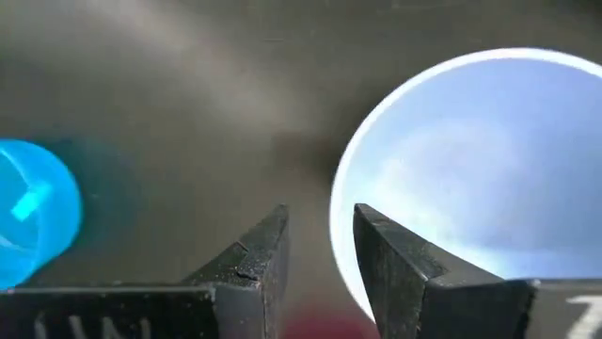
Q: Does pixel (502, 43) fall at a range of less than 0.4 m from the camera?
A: yes
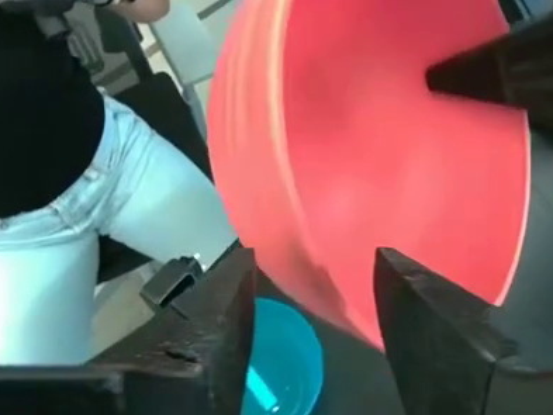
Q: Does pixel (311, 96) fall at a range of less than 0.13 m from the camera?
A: no
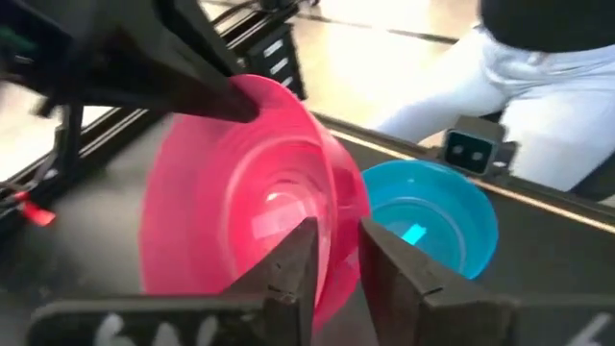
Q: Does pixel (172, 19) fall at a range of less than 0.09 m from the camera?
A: no
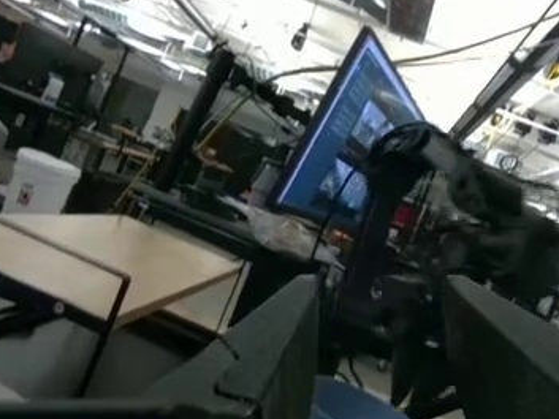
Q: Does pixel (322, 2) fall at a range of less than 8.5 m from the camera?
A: yes
